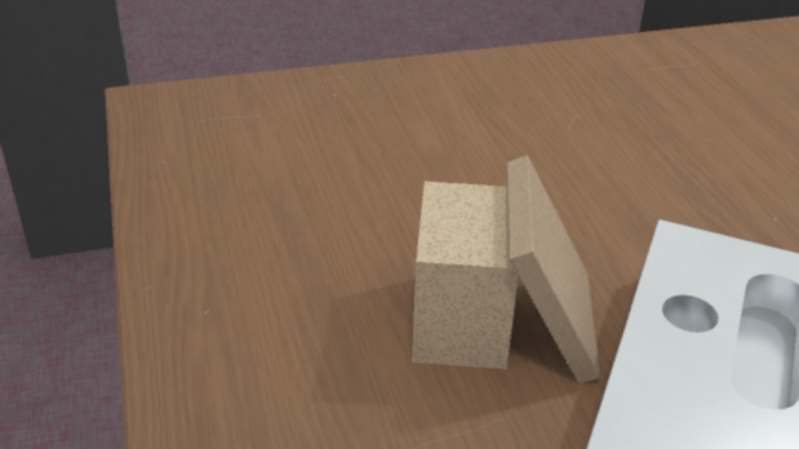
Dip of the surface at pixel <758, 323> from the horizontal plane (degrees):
0°
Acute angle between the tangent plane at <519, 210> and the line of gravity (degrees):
61°
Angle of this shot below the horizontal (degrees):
37°
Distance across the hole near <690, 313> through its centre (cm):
2.5 cm
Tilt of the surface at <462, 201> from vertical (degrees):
90°
